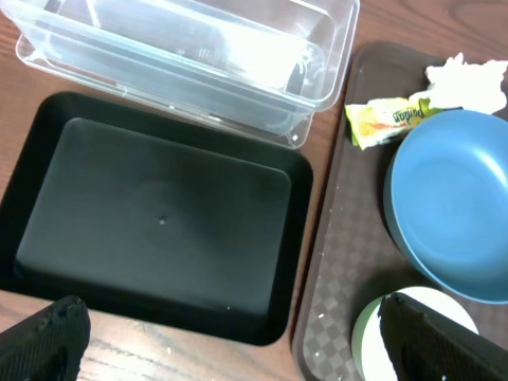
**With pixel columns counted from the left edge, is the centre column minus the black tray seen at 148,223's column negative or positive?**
Positive.

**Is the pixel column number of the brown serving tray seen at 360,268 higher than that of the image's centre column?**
Yes.

